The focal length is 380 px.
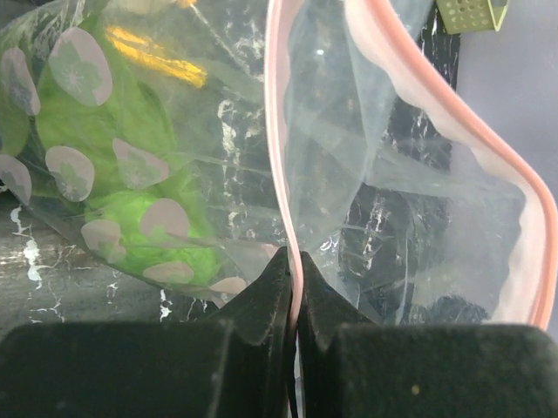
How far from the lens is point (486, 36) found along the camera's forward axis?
71.0cm

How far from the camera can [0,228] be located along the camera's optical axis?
0.25 metres

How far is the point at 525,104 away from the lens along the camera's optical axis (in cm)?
67.1

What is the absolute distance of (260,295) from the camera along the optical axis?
0.318 ft

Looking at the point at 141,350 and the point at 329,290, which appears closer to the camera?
the point at 141,350

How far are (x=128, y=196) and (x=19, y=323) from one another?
201mm

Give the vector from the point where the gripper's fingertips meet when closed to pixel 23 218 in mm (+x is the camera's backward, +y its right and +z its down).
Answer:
(-110, -176, -13)

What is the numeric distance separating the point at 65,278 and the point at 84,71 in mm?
210

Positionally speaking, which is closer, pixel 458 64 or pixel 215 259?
pixel 215 259

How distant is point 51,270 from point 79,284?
2.3 centimetres

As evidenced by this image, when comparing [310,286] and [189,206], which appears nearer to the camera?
[310,286]

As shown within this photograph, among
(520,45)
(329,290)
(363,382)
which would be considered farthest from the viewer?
(520,45)

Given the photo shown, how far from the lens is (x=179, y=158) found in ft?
0.39

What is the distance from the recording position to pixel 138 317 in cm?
32.1

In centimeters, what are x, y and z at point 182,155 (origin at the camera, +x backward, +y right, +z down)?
(-11.9, -3.0, -1.7)

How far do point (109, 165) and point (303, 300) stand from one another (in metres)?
0.08

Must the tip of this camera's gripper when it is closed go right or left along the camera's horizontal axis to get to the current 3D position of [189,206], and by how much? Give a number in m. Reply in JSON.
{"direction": "left", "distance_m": 0.035}

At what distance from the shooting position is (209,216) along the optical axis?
4.93 inches

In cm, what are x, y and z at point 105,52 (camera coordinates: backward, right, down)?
(-11.3, -5.1, -4.6)

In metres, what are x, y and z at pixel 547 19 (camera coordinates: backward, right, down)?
(-0.637, 0.477, -0.336)

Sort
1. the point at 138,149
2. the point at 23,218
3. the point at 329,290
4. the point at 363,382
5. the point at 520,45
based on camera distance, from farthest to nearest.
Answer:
the point at 520,45, the point at 23,218, the point at 138,149, the point at 329,290, the point at 363,382

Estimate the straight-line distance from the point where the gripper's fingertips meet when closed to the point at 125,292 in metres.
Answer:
0.21

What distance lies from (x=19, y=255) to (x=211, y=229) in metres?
0.20

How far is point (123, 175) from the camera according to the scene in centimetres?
12.8

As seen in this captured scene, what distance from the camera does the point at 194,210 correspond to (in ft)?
0.41

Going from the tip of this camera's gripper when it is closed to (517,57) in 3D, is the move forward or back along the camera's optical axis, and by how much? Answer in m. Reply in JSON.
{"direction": "forward", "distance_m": 0.525}

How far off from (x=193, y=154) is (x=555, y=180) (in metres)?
0.74
